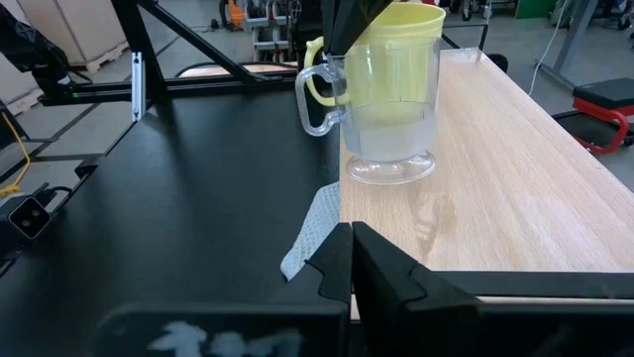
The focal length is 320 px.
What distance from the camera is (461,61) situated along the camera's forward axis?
429 millimetres

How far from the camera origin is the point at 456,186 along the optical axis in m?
0.226

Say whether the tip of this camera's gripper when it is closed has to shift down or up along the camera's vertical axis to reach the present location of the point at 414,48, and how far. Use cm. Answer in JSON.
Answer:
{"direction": "up", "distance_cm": 11.7}

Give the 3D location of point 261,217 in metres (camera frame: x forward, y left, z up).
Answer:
(0.414, 0.076, -0.051)

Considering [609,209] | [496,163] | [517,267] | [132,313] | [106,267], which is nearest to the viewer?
[132,313]

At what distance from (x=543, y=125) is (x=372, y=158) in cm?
16.6

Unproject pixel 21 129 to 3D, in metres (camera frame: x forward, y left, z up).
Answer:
(2.476, 2.336, 0.385)

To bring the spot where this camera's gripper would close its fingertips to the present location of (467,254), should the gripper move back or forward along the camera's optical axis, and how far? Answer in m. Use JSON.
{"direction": "forward", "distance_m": 0.070}

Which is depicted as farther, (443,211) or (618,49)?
(618,49)

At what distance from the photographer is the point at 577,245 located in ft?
0.585

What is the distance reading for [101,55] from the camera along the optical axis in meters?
3.317

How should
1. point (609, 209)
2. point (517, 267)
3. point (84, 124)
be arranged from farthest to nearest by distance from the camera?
point (84, 124), point (609, 209), point (517, 267)

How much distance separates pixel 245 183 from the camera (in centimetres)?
47.1

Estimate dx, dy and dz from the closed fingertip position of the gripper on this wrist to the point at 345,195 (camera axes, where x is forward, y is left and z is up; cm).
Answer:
(11.7, -0.8, 0.6)

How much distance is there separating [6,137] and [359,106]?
10.232 feet

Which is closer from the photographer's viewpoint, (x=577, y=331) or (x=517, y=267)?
(x=577, y=331)

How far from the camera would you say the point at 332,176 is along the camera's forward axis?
471 mm

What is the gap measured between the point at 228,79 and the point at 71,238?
18.21 inches

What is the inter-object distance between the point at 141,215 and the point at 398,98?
374 millimetres

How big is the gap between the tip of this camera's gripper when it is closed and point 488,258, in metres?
0.109

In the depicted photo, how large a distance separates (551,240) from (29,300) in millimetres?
479

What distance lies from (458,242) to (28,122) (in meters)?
3.515

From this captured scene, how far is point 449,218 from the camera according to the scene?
0.663ft

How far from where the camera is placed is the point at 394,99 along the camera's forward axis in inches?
9.60

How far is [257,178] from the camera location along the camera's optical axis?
1.566ft

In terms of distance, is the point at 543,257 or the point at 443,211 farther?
the point at 443,211

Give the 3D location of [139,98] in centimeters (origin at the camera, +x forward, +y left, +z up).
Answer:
(67.0, 38.1, 16.9)
